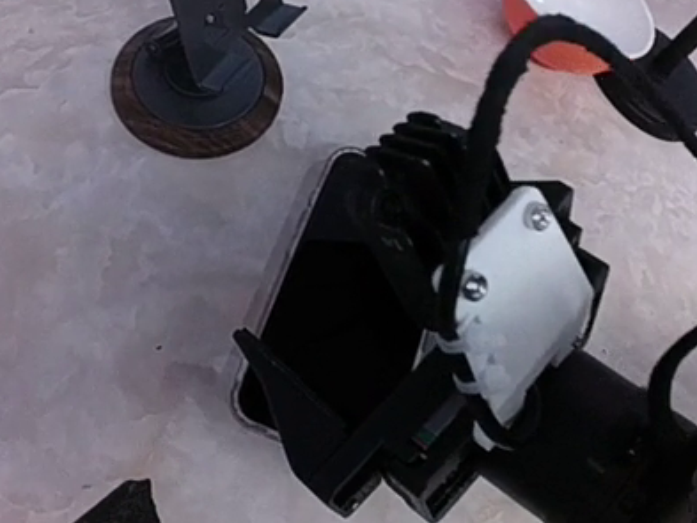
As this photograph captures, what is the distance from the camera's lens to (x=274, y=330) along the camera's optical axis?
0.914 ft

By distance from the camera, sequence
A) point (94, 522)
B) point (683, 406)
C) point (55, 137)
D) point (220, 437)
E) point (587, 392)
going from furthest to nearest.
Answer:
point (683, 406), point (55, 137), point (220, 437), point (587, 392), point (94, 522)

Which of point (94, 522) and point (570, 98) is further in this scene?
point (570, 98)

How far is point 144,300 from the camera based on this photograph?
0.897 ft

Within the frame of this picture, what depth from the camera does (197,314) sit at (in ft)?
0.911

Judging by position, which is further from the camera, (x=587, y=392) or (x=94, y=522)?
(x=587, y=392)

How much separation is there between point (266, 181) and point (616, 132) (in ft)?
0.812

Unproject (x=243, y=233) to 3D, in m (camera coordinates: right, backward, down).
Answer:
(-0.050, -0.299, -0.013)

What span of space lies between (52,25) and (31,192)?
0.107 m

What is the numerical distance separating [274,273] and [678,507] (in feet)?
0.694

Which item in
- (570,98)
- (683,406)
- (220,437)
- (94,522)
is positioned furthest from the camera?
(570,98)

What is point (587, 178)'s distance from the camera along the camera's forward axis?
0.375 meters

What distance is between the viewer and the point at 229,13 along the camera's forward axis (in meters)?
0.259

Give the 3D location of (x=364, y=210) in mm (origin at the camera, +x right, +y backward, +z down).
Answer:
(4, -147, -12)

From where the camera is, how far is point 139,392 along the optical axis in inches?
10.15

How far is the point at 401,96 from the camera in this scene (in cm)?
35.9

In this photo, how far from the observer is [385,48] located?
14.59 inches

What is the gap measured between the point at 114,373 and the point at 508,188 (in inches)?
7.44

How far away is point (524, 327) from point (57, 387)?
0.197m

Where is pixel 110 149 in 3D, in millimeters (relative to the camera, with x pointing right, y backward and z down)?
(-120, -296, -53)

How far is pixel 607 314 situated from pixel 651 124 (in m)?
0.159

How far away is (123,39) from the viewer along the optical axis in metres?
0.321
